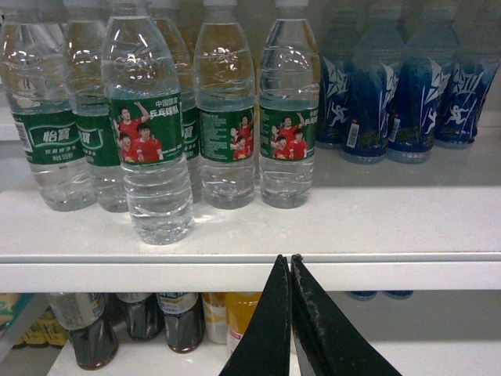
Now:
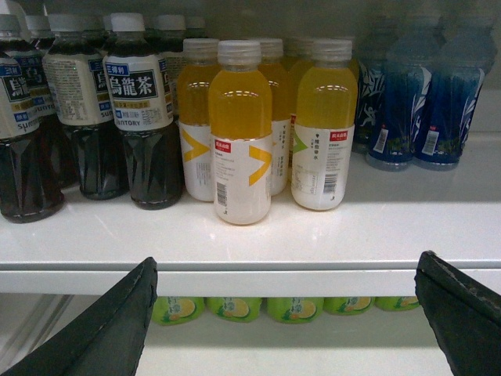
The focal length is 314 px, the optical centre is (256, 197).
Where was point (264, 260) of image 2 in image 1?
out of view
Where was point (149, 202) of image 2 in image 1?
[182, 349]
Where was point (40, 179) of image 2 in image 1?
[107, 341]
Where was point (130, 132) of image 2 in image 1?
[171, 314]
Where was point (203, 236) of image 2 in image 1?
out of view
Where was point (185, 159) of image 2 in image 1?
[207, 321]
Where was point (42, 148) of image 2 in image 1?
[108, 318]
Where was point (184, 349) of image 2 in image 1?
out of view
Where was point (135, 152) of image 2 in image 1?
[174, 324]
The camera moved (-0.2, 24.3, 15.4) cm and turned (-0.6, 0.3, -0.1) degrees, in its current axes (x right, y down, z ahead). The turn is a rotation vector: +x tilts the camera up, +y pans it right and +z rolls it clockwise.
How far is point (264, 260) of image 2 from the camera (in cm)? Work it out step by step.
Match in image 1: out of view, so can't triangulate
Depth ~ 30.2 cm
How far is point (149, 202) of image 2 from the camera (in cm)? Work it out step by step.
Match in image 1: (182, 349)
Lens distortion: small
With the camera's turn undone = (182, 349) rotated by (0.6, -0.3, 0.1) degrees = (180, 345)
Parallax in y = 345 - 202 = 143 px
Pixels from centre = 345 - 197 = 148 px
Depth = (focal length * move down - pixels from centre * move ahead) / parallax = (314 * 24.3 - 148 * 15.4) / 143 = (7630.2 - 2279.2) / 143 = 5351 / 143 = 37.4 cm
